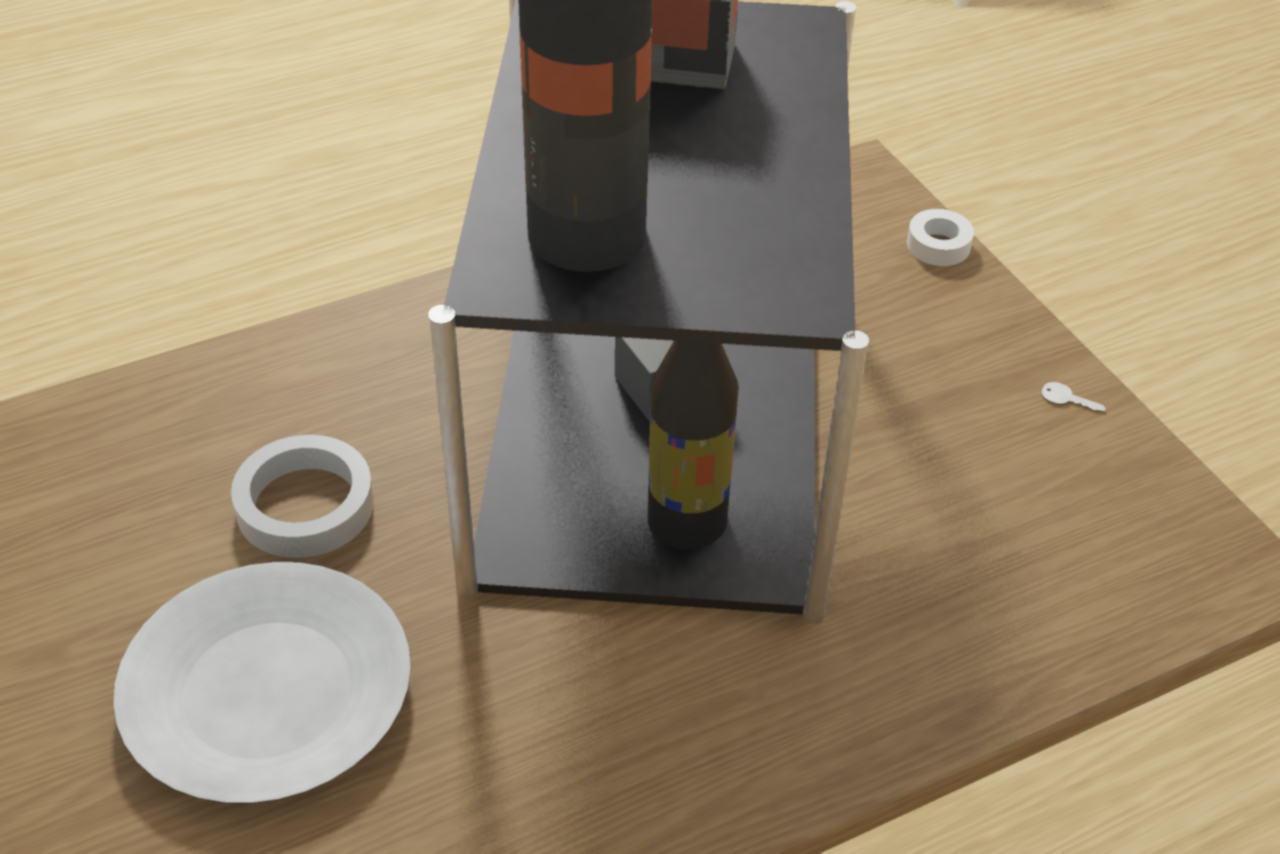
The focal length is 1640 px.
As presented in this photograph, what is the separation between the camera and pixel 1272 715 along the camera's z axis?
1.951 m

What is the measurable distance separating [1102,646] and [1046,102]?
6.108 ft

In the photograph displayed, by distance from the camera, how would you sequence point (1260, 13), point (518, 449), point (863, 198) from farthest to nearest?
point (1260, 13) > point (863, 198) > point (518, 449)

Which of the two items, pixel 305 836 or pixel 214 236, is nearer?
pixel 305 836

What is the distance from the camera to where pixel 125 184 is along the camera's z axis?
8.617ft

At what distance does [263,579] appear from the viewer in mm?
1165

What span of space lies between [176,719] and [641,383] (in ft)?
1.404

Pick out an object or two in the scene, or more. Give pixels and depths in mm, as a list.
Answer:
- bottle [691, 444]: 1120 mm

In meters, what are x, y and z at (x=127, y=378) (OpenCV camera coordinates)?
(-0.416, -0.039, 1.329)

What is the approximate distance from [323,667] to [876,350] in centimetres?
53.3

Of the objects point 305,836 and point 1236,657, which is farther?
point 1236,657

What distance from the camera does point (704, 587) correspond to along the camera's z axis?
1.175 metres

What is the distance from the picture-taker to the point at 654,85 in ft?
3.816

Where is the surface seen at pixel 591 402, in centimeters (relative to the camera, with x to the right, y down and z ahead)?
(-3.9, -2.0, 130.5)

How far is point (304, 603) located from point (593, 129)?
42.3cm

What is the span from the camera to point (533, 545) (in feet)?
3.936

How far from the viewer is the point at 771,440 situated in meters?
1.279

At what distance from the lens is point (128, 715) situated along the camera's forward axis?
1.081 meters
